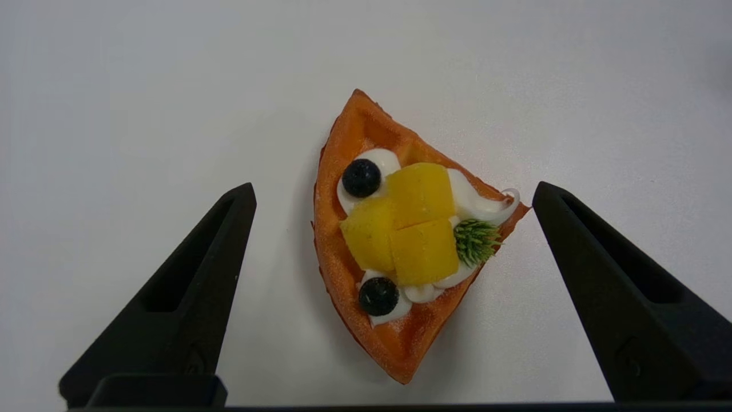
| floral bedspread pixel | no floral bedspread in this image |
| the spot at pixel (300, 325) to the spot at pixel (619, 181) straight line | 15.6 cm |
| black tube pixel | not in the image |
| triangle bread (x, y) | (400, 240) |
